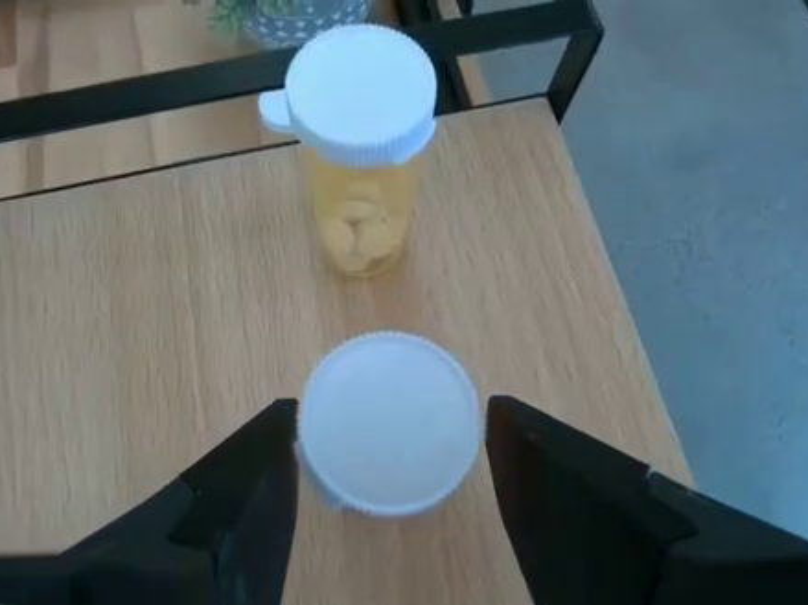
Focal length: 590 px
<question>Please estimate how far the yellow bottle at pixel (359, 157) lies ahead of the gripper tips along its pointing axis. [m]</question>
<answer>Estimated 0.015 meters.</answer>
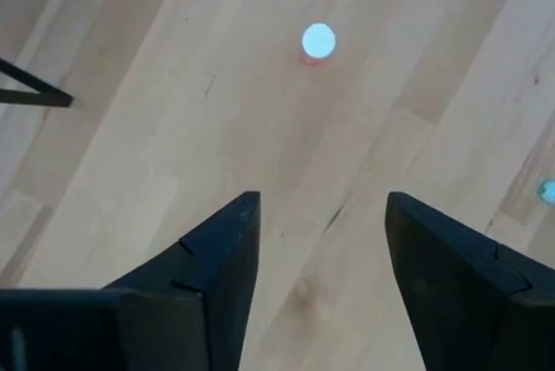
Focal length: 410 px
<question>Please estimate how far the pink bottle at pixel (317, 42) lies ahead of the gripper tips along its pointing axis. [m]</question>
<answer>Estimated 0.246 meters.</answer>
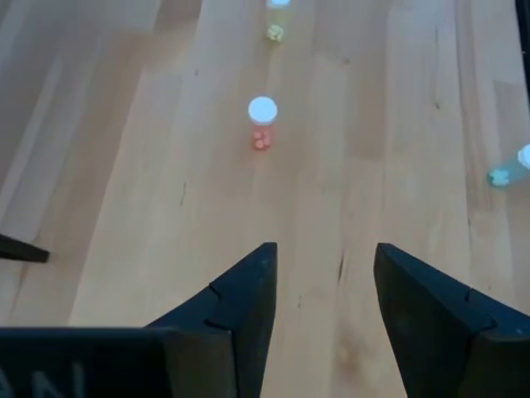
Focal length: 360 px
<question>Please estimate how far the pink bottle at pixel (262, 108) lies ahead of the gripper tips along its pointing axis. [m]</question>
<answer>Estimated 0.247 meters.</answer>
